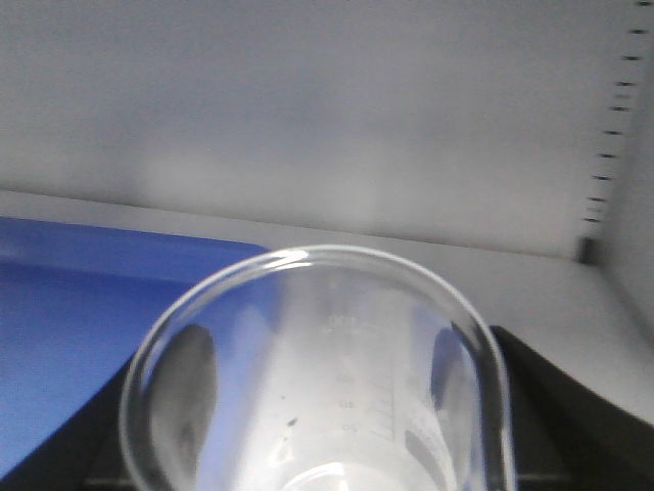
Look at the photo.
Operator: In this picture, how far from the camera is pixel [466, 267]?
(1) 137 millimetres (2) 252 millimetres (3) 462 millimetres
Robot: (3)
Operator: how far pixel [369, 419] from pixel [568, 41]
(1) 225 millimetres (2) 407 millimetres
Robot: (2)
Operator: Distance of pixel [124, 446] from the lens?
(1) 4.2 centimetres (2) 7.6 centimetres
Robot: (2)
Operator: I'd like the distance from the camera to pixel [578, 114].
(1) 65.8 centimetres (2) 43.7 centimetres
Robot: (2)
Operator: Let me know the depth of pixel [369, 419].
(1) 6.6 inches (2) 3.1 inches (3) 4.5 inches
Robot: (3)
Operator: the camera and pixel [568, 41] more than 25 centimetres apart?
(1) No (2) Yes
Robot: (2)
